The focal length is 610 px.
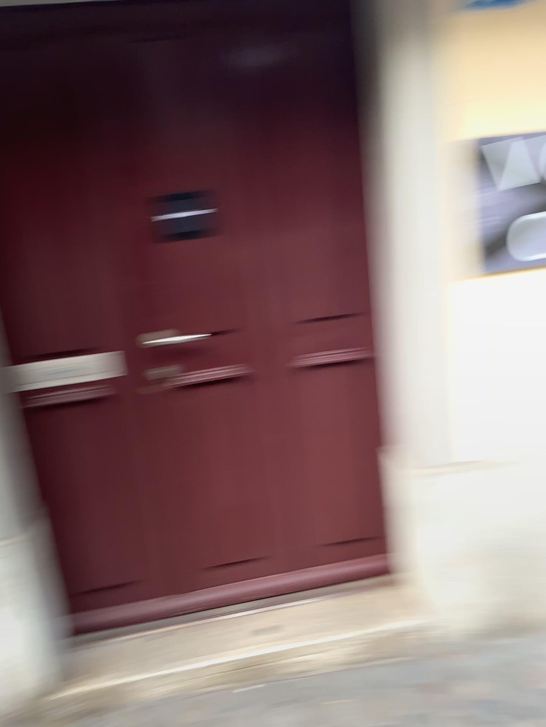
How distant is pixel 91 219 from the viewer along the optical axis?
180cm

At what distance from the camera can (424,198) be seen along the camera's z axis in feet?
5.79

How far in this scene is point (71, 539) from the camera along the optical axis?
1.99 m

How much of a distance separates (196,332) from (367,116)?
82cm

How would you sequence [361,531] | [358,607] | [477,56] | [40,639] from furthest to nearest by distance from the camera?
[361,531]
[358,607]
[40,639]
[477,56]

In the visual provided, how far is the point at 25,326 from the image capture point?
183 cm

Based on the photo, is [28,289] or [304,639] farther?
[304,639]

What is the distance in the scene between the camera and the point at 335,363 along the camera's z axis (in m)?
2.03

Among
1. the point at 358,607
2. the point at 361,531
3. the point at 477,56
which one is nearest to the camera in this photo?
the point at 477,56

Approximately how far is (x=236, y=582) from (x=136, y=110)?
5.15 feet

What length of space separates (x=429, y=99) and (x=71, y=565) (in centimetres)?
182

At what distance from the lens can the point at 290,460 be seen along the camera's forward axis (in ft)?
6.81

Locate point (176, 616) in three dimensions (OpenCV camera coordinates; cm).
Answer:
(-33, 87, 208)

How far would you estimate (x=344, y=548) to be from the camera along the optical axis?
219cm

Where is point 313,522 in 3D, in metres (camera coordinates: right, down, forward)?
(0.14, 0.57, 2.15)

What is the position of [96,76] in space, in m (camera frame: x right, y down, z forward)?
(-0.50, -0.81, 1.72)

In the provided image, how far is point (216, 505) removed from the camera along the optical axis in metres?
2.06

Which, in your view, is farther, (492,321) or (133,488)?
(133,488)

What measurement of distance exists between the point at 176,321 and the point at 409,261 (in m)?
0.74

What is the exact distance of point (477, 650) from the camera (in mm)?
2006

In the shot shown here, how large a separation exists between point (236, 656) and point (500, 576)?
90 cm

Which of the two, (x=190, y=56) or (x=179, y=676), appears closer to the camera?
(x=190, y=56)

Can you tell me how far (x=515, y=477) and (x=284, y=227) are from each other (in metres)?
1.09
